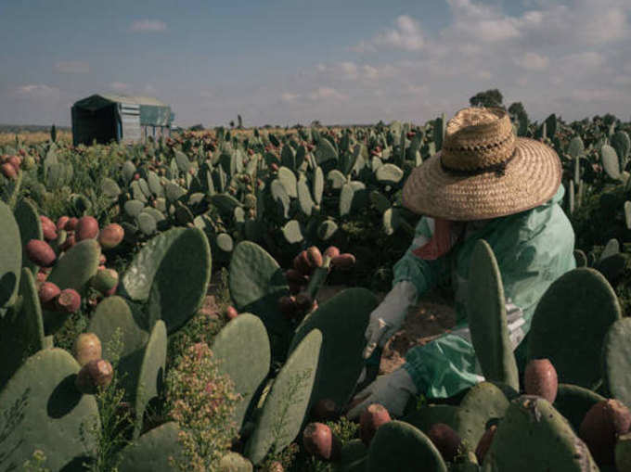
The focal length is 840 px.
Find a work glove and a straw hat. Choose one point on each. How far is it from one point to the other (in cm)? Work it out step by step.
Work glove: pixel (389, 315), depth ≈ 223.5 cm
Straw hat: pixel (482, 171), depth ≈ 212.6 cm
Offset in the image plane ≈ 44.3 cm
Depth offset = 223.5 - 212.6 = 10.9 cm
Straight-line distance = √(offset in the image plane² + depth offset²) = √(44.3² + 10.9²) = 45.6 cm
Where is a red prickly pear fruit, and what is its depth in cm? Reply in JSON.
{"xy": [541, 379], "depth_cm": 135.0}
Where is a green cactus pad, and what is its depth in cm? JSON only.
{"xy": [489, 317], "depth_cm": 153.4}
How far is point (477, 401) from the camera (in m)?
1.430
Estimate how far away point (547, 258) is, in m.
2.150
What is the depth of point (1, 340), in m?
1.667
